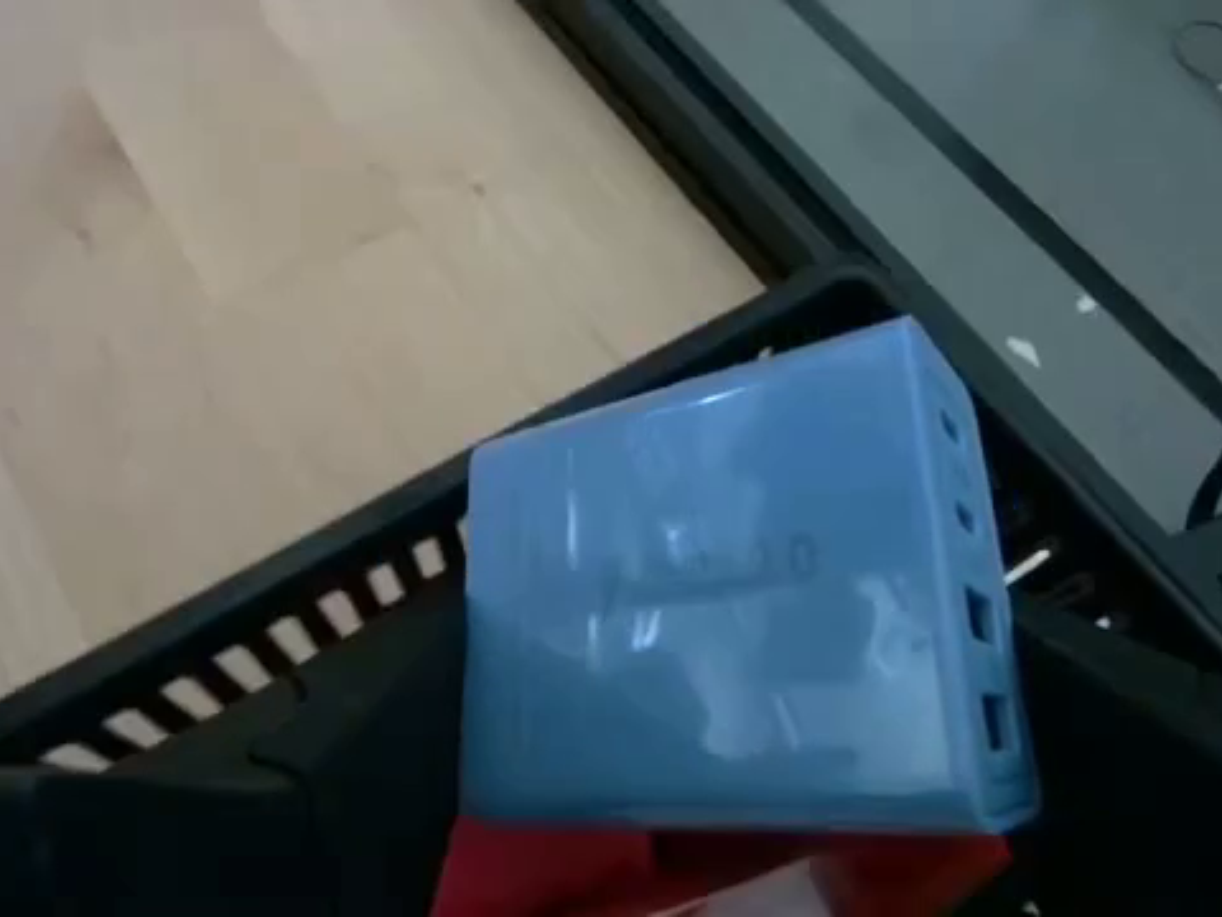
For my lab report, what is the width of the light-blue block at 742,666 (cm)? Spell it out.
Answer:
six centimetres
